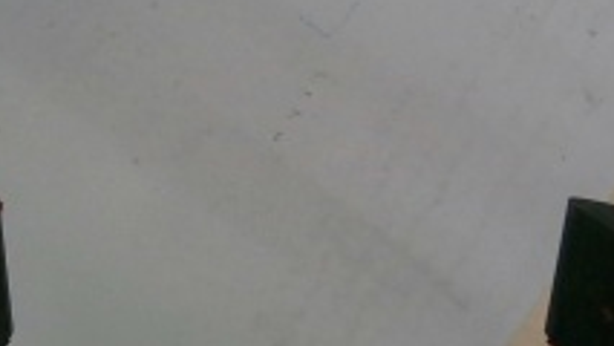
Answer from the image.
what depth is the mat at (214,134) at
A) 6.8 centimetres B) 12.9 centimetres C) 24.3 centimetres
C

In three-dimensional space, how far apart are point (399,108) and the mat at (214,134)?
A) 3.3 centimetres B) 7.2 centimetres
B

If I'm looking through this camera, how far away is point (433,157)?
A) 12.5 centimetres B) 24.8 centimetres C) 3.2 centimetres D) 6.3 centimetres
B

Estimate the camera's range to point (4,7).
A) 88.2 centimetres B) 46.3 centimetres C) 24.3 centimetres
C

Work out how far point (174,298) is from the camera's viewpoint.
A) 12.9 centimetres B) 23.5 centimetres
B

How far from the camera would you say point (128,44) is?
A) 24.5 centimetres B) 11.1 centimetres C) 36.3 centimetres D) 16.5 centimetres
A

Point (90,15) closer than 40 centimetres to the lens?
A) Yes B) No
A

